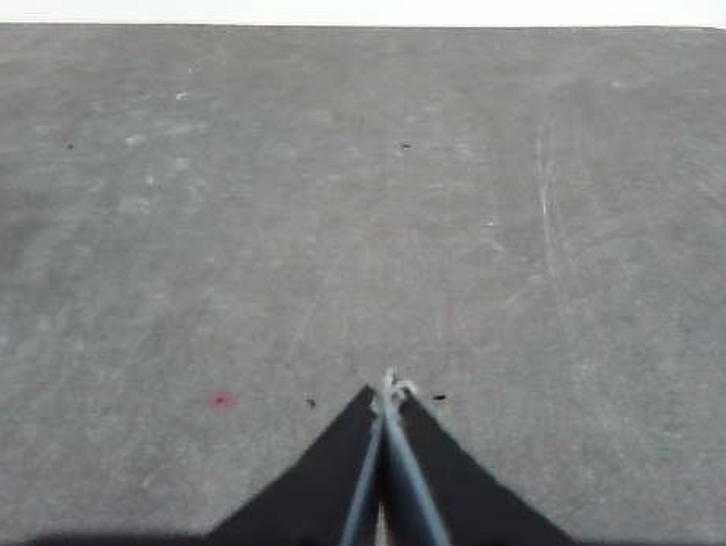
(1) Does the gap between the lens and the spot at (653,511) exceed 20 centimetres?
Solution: Yes
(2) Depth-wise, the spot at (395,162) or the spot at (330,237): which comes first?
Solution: The spot at (330,237)
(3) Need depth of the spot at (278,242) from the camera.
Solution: Approx. 39.7 centimetres
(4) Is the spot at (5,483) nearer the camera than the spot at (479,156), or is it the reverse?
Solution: The spot at (5,483)
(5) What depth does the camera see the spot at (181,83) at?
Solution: Approx. 58.7 centimetres
